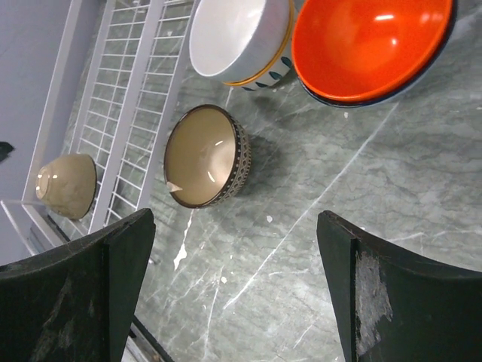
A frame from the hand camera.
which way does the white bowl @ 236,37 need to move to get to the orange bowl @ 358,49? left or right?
right

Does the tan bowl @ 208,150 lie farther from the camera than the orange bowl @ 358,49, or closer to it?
farther

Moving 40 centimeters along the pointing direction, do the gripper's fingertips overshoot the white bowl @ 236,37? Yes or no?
yes

